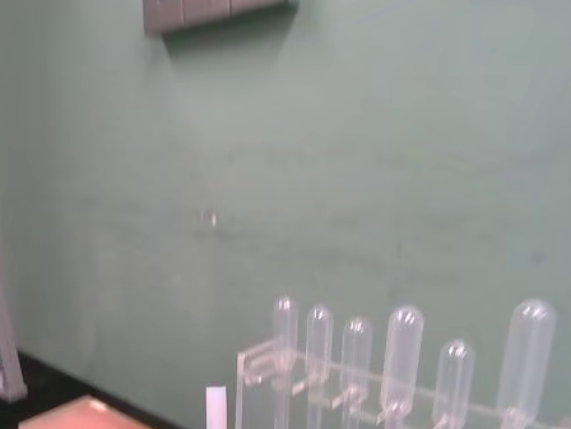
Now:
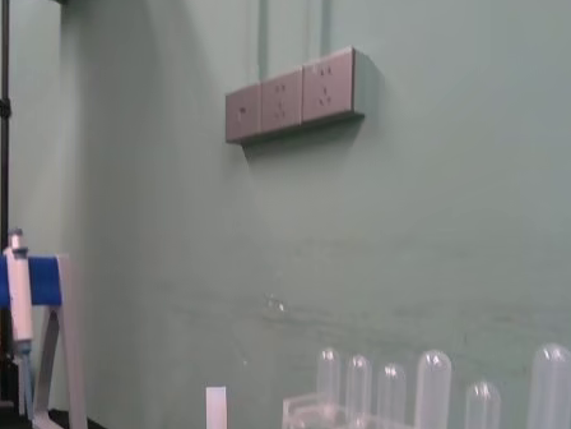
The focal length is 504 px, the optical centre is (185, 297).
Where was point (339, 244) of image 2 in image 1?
[272, 152]
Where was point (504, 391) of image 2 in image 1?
[432, 298]
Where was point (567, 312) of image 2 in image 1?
[496, 220]
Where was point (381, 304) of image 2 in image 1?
[316, 215]
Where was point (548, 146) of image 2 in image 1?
[490, 44]
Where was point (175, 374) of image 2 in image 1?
[106, 293]
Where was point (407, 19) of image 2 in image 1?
out of view
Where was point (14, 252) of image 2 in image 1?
out of view
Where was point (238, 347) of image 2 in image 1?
[171, 263]
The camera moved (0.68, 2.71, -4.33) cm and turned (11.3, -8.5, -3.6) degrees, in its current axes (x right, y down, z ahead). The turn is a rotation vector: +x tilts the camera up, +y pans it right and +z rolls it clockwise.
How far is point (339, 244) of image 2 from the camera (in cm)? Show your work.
In image 1: (272, 152)
Lens distortion: small
Without the rotation = (272, 152) rotated by (-11.3, 8.5, 3.6) degrees = (353, 260)
Disparity in y = 260 - 244 = 16 px
Pixels from centre = 260 - 297 = -37 px
Depth = (focal length * move down - pixels from centre * move ahead) / disparity = (504 * 2.71 - (-37) * (-4.33)) / 16 = (1365.84 - 160.21) / 16 = 1205.63 / 16 = 75.4 cm
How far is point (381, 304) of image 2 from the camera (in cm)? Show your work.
In image 1: (316, 215)
Lens distortion: small
Without the rotation = (316, 215) rotated by (-11.3, 8.5, 3.6) degrees = (400, 325)
Disparity in y = 325 - 304 = 21 px
Pixels from centre = 325 - 297 = 28 px
Depth = (focal length * move down - pixels from centre * move ahead) / disparity = (504 * 2.71 - 28 * (-4.33)) / 21 = (1365.84 - (-121.24)) / 21 = 1487.08 / 21 = 70.8 cm
